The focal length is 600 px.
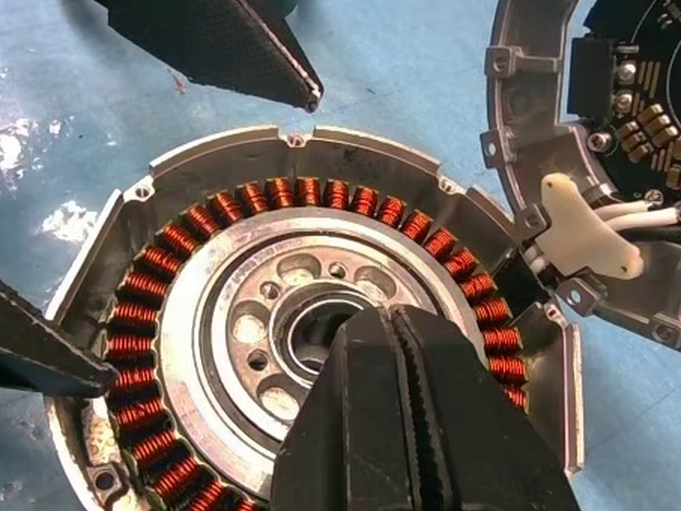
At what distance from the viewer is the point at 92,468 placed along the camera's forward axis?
95 millimetres

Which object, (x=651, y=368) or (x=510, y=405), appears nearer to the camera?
(x=510, y=405)

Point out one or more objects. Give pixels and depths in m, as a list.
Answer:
- motor housing [298, 367]: 0.107 m

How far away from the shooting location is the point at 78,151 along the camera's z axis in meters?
0.161

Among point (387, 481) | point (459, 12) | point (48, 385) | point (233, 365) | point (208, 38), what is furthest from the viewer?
point (459, 12)

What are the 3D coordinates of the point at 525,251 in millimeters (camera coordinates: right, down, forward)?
(38, -1, 126)

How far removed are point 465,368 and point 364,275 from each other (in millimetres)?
43

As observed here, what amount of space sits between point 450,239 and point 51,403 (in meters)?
0.085

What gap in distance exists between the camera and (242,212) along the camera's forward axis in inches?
4.98

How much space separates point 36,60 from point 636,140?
0.535ft

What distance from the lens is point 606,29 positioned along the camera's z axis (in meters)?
0.109

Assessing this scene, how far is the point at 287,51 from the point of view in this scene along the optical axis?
0.122m

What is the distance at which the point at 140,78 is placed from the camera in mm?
180

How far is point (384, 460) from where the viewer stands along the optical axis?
0.063m

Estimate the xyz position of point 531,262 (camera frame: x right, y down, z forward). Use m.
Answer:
(0.039, 0.001, 0.126)

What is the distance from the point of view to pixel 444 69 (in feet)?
0.685

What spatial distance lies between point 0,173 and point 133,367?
0.082 meters
